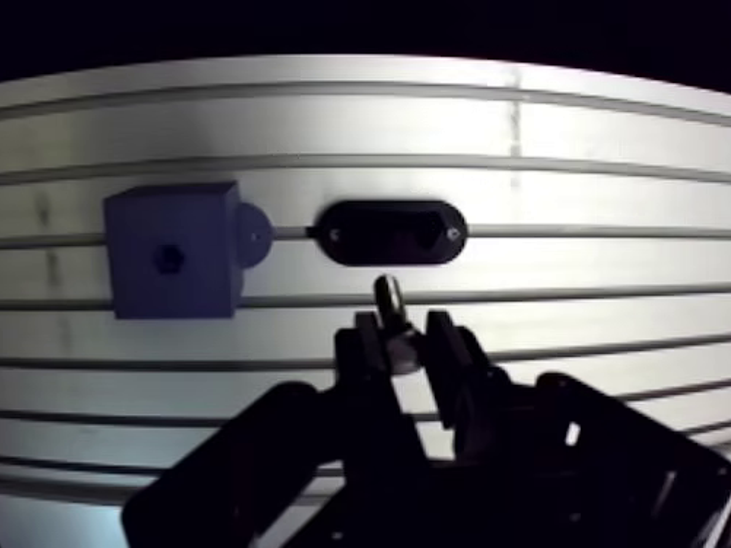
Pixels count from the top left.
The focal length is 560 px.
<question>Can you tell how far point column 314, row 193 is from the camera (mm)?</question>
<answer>382 mm.</answer>
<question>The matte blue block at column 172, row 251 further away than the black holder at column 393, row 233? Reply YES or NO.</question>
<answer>NO.</answer>
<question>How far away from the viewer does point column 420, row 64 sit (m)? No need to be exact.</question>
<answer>0.37 m.</answer>
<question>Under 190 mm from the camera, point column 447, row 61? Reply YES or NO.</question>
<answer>NO.</answer>
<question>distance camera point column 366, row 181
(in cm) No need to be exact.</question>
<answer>38 cm.</answer>
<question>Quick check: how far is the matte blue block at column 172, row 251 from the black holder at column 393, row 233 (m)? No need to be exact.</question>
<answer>0.15 m.</answer>
